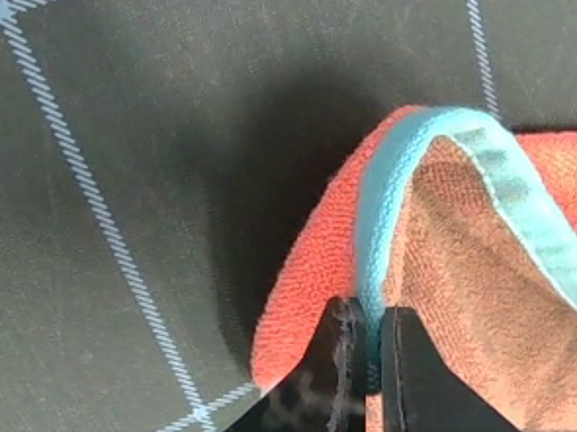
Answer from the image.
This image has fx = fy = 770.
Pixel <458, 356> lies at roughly 22.2cm from the camera.
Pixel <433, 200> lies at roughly 20.2cm from the camera.
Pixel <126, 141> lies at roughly 17.4cm from the camera.
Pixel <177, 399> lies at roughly 20.1cm from the camera.
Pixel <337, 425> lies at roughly 8.4cm from the camera.
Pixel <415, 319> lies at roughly 12.7cm from the camera.
